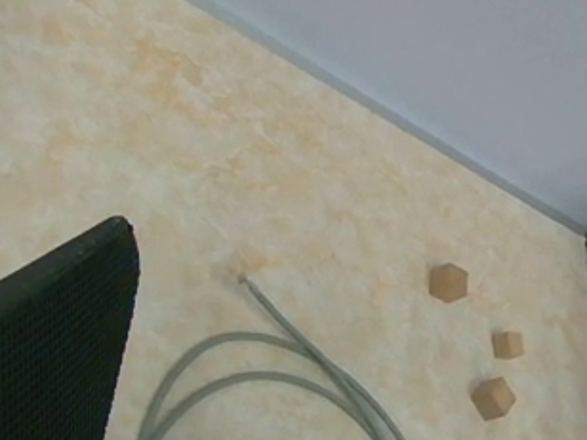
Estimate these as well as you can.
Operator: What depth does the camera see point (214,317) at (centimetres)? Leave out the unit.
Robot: 73.7
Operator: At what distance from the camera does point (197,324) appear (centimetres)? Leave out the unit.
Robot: 72.4
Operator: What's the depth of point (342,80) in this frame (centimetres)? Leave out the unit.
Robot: 95.1
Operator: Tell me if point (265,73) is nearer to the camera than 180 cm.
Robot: yes
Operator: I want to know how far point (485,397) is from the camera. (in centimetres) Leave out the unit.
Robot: 89.0
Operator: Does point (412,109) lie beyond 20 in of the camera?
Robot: yes
